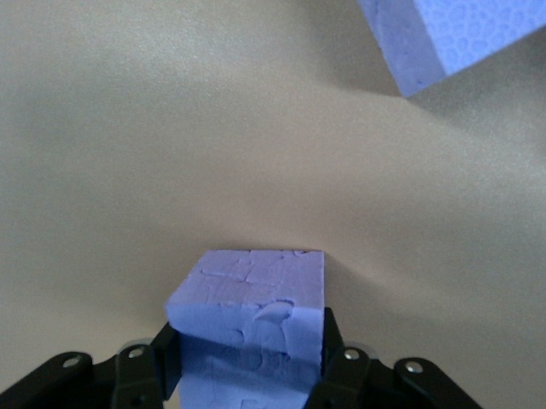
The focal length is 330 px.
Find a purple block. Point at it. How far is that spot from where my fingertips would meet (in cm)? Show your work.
Where the fingertips would meet: pixel (254, 332), depth ≈ 16.4 cm
Purple block: pixel (247, 308), depth ≈ 12.4 cm
Forward = object depth − fingertip depth = 12.4 − 16.4 = -4.0 cm
Right of the fingertips ≈ 0.0 cm
Down from the fingertips ≈ -2.4 cm
Distance = √(forward² + right² + down²) = √((-4.0)² + 0.0² + (-2.4)²) = 4.7 cm
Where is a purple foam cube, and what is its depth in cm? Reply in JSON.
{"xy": [429, 38], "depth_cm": 9.4}
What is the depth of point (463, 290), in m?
0.168
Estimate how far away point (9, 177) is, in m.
0.188
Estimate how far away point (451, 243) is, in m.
0.163
